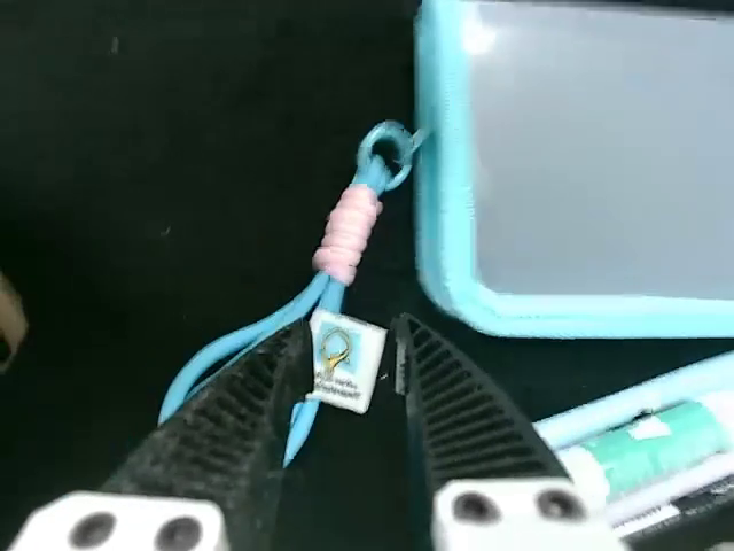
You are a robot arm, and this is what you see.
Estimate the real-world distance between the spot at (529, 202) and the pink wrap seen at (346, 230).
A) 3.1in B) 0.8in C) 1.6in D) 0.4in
A)
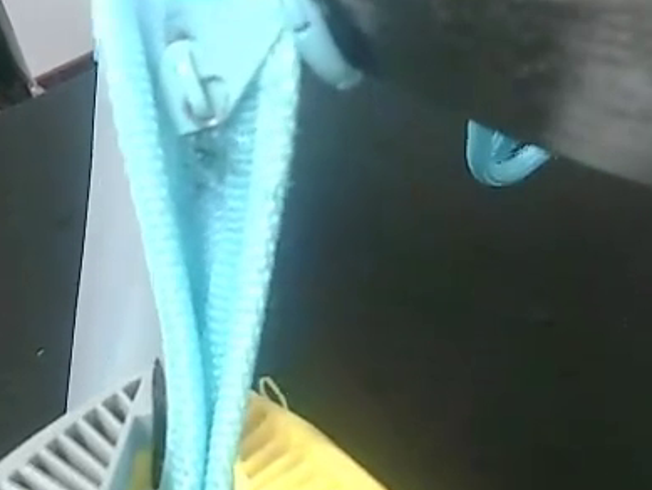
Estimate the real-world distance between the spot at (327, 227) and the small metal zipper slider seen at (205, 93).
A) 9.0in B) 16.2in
A)
